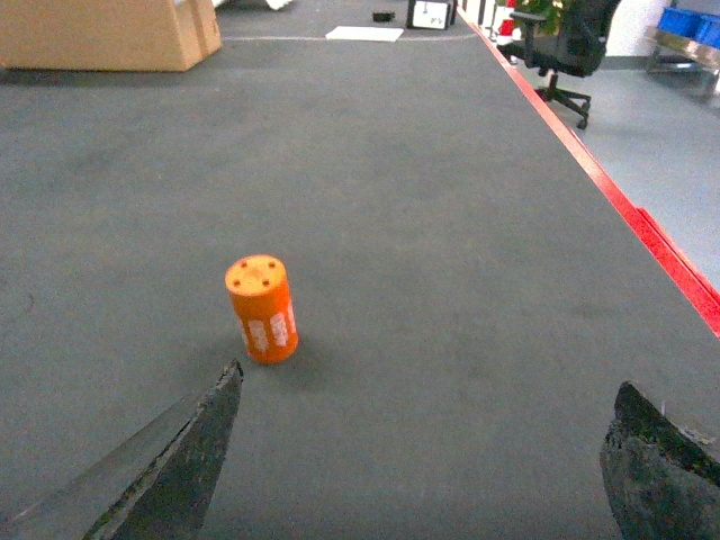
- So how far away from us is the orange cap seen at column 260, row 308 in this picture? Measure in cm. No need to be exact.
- 34 cm.
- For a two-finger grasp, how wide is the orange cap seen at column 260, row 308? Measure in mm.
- About 42 mm.
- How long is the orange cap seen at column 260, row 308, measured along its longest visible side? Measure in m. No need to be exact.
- It's 0.09 m long.
